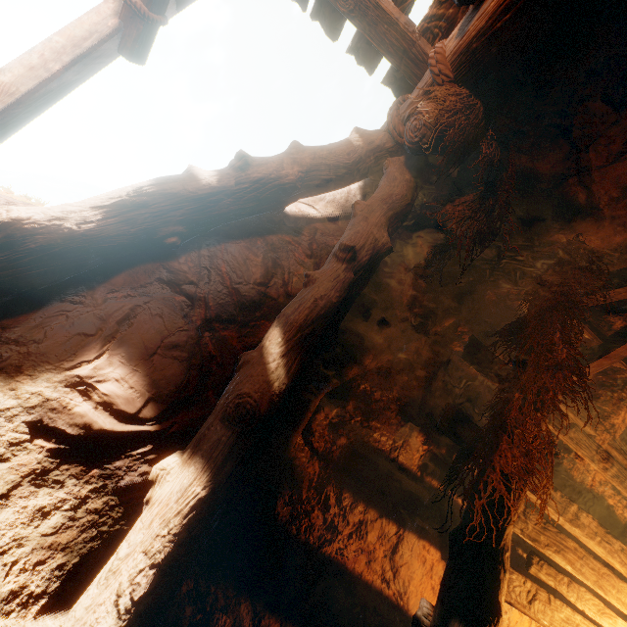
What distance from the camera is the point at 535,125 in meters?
2.53

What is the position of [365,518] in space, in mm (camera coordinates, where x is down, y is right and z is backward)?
(1712, 437, -2615)

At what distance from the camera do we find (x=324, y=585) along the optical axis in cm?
236

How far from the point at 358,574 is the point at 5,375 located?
2761mm

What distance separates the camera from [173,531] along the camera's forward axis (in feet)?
5.13

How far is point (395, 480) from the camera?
9.14 feet

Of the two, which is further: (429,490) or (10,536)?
(429,490)

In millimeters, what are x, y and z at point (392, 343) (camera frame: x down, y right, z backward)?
(278, 733, -2912)

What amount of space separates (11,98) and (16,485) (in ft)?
7.78

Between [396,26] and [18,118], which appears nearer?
[18,118]

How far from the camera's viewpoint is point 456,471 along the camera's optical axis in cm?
241

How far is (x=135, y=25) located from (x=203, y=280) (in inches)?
79.1

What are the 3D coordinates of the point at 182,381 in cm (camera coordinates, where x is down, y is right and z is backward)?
(45, -86, -207)

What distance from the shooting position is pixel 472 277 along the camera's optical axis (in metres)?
3.17

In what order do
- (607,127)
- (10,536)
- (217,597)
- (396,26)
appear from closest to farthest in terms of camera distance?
(10,536) → (217,597) → (607,127) → (396,26)

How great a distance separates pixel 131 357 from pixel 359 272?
1.63m

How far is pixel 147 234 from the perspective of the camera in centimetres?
209

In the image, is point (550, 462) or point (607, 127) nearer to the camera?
point (550, 462)

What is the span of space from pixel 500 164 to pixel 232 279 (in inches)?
100

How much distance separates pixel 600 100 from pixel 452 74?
105 cm

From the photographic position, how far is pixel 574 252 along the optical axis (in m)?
3.02

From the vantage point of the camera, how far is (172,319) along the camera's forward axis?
6.90ft

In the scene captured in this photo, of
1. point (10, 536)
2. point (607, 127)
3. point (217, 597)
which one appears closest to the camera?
point (10, 536)
